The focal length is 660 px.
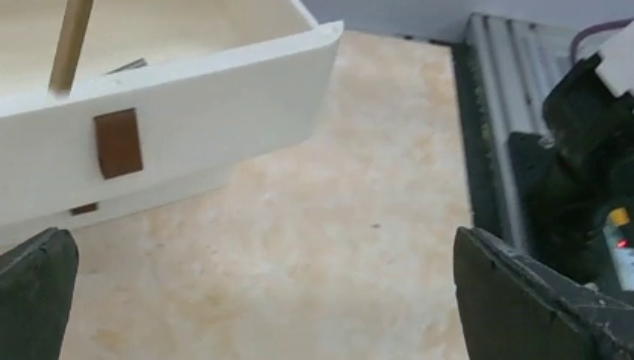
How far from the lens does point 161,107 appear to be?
1.041ft

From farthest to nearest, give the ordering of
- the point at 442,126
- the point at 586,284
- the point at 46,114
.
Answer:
the point at 442,126
the point at 586,284
the point at 46,114

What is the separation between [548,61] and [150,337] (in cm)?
55.5

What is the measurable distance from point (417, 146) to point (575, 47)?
0.890 ft

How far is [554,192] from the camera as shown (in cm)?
56.6

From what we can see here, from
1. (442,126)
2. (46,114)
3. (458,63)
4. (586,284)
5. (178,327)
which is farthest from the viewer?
(458,63)

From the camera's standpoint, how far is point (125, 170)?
0.323 m

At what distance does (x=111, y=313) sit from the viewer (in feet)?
1.531

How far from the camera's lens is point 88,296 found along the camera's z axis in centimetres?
47.2

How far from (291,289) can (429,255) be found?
12.4 cm

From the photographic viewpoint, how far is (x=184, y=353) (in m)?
0.457

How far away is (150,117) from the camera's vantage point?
0.318 meters

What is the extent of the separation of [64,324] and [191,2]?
0.353 meters

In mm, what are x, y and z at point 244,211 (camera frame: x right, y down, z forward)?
(-62, 27, 553)

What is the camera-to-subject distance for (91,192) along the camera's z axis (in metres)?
0.337

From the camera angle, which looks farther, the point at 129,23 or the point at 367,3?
the point at 367,3

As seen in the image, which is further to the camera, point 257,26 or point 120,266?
point 120,266

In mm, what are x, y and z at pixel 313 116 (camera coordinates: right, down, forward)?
(-3, -38, 395)

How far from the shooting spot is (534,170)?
63.3cm

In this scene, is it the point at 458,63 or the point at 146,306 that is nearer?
the point at 146,306

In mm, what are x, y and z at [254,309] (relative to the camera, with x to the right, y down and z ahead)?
(-48, 96, 492)

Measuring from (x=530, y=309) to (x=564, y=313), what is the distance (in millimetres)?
11

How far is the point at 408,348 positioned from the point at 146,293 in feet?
0.652
